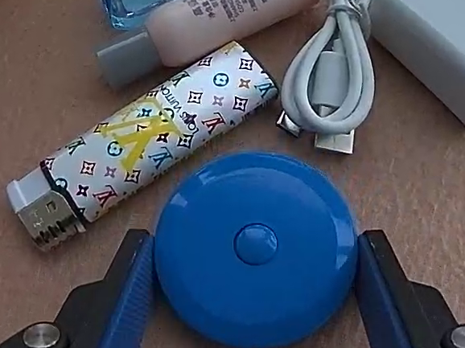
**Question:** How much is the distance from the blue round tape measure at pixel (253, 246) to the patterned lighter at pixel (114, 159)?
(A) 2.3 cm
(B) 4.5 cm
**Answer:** B

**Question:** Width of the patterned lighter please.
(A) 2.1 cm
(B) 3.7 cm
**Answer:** A

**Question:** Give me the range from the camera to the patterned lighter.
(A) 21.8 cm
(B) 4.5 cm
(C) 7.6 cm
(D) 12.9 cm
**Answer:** D

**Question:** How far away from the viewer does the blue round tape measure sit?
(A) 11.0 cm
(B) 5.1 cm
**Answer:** A

